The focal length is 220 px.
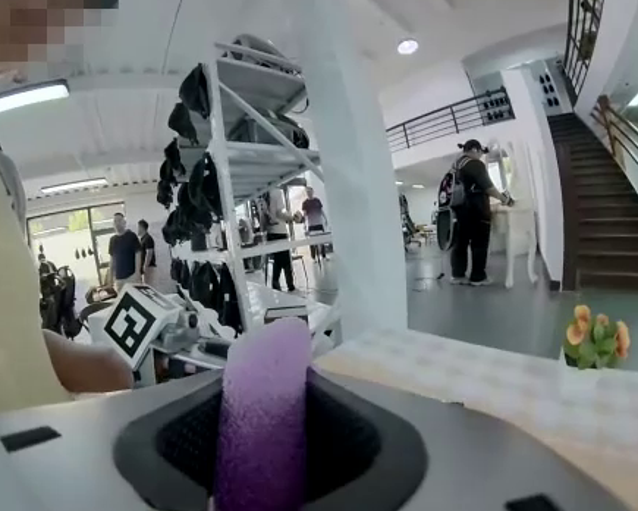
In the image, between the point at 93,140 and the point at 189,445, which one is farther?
the point at 93,140

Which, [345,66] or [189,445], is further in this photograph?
[345,66]

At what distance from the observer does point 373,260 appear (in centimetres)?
86.9

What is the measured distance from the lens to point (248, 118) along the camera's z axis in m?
0.875

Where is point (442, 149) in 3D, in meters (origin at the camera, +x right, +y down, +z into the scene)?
(2.968, -2.469, 4.807)

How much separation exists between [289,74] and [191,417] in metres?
1.338

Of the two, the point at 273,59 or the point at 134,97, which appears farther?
the point at 134,97

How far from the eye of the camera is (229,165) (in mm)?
960

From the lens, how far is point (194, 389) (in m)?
0.068

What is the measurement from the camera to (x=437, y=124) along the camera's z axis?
4.676m

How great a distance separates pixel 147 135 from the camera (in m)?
2.467

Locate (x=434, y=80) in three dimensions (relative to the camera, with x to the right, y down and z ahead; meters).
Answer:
(2.920, -4.106, 4.360)

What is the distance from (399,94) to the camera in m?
4.930

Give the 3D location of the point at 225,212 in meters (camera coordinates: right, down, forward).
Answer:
(-0.321, -0.154, 0.714)

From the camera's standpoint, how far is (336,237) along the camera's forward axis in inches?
38.21

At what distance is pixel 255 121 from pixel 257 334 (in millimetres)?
941

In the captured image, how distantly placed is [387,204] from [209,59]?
0.927 m

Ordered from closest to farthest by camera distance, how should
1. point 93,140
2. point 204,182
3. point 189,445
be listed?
point 189,445 → point 204,182 → point 93,140

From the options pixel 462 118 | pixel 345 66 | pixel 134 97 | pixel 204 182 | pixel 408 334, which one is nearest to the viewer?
pixel 408 334

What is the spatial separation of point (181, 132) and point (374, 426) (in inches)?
48.10

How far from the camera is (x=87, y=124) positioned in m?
1.574

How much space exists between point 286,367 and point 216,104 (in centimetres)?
88.8

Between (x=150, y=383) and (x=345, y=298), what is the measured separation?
88.7 centimetres
